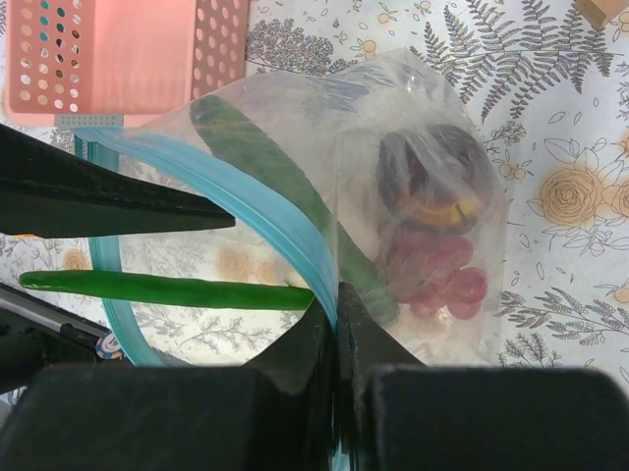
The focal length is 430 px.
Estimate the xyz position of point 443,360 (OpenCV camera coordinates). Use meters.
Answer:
(0.103, 0.100, 0.331)

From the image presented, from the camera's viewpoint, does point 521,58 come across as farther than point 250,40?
No

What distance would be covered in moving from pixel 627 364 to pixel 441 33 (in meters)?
0.279

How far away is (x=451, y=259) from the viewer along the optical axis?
11.98 inches

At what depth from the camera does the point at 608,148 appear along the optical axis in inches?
11.09

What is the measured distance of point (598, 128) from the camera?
28.4 cm

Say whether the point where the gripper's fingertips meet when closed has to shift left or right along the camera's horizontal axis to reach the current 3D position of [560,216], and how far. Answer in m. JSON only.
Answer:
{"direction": "right", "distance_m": 0.170}

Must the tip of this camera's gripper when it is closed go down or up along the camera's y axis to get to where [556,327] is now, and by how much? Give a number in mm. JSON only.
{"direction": "down", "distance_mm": 47}

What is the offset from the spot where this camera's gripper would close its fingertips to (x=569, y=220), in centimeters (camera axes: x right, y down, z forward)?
(17.5, -3.1, 14.4)

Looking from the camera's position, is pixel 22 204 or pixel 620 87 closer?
pixel 22 204

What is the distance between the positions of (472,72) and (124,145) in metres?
0.275

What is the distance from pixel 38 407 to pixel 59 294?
0.560 m

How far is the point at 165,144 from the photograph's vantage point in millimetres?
128

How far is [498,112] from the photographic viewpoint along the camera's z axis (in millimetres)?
310

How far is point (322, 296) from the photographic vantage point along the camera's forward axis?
0.372ft

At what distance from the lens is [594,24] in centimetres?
28.1

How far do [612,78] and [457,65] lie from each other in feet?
0.350

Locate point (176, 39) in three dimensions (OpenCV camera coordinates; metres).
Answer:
(-0.135, -0.193, 0.426)

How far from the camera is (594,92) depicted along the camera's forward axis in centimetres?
28.4

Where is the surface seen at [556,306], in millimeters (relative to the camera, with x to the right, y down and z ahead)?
(177, 52, 299)

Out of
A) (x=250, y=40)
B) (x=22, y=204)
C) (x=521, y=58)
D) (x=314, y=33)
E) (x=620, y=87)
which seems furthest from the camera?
(x=250, y=40)

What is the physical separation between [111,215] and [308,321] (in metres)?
0.069

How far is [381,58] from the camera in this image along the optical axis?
0.343 m

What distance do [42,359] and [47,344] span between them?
1.7 centimetres

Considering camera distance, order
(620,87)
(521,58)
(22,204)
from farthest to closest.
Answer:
(521,58) → (620,87) → (22,204)

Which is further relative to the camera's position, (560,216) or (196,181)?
(560,216)

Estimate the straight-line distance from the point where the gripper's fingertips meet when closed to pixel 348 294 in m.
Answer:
0.021
